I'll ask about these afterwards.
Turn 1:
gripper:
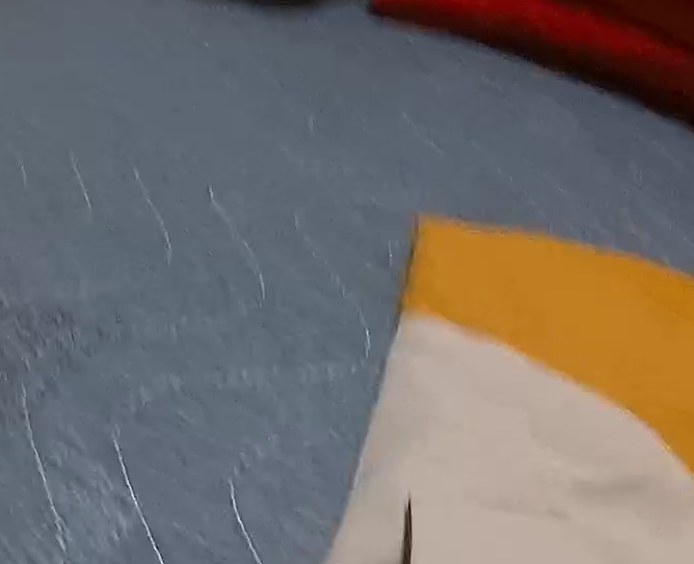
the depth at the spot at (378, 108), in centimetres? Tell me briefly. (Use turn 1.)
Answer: About 44.1 centimeters.
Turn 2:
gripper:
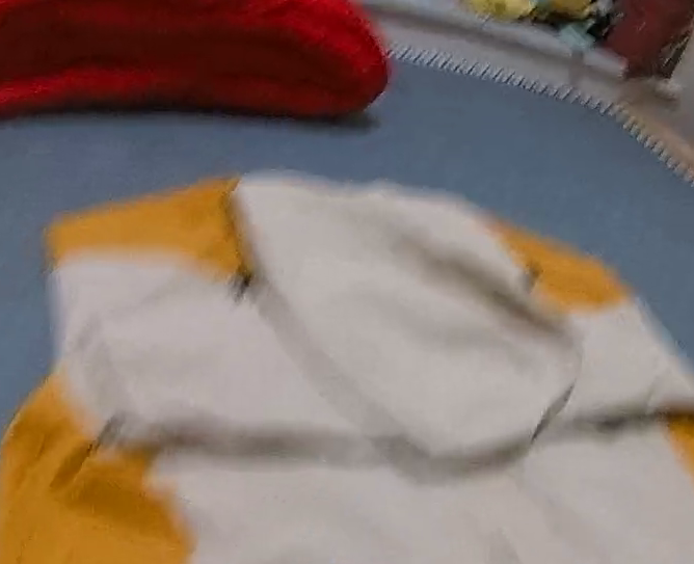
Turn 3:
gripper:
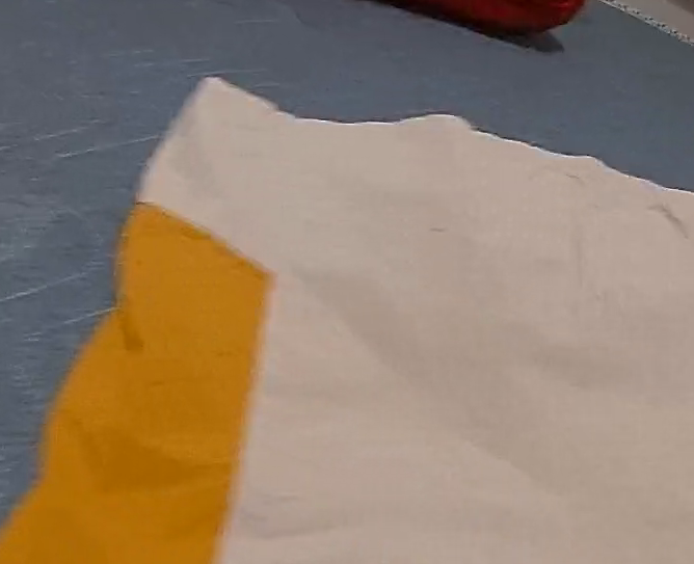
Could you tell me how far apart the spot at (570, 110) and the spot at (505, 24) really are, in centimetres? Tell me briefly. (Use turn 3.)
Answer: Somewhere around 16.8 centimeters.
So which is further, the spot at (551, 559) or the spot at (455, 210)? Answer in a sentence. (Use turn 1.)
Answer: That's the spot at (455, 210).
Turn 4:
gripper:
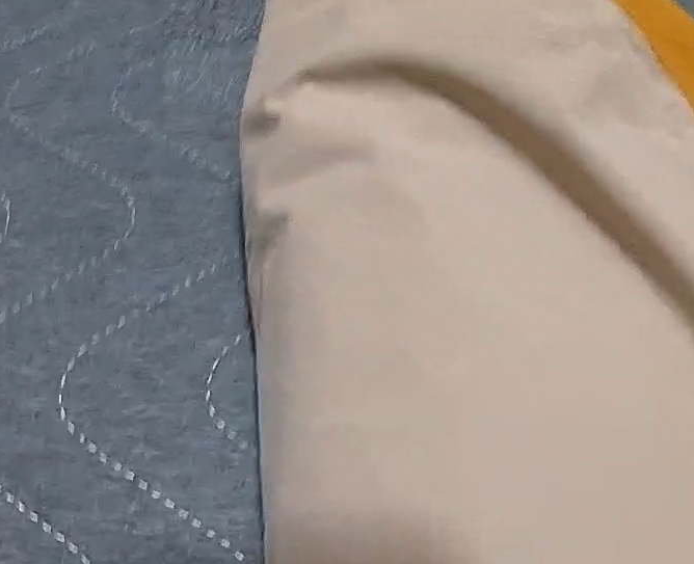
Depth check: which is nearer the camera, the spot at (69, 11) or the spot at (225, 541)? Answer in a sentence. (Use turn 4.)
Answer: The closer one is the spot at (225, 541).
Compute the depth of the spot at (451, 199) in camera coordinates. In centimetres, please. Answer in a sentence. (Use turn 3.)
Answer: I'd say 40.9 centimeters.
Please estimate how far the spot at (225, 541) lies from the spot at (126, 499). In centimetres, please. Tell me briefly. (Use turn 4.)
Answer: Around 3.5 centimeters, point to point.
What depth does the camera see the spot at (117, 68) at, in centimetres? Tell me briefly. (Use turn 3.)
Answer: Roughly 51.5 centimeters from the viewpoint.
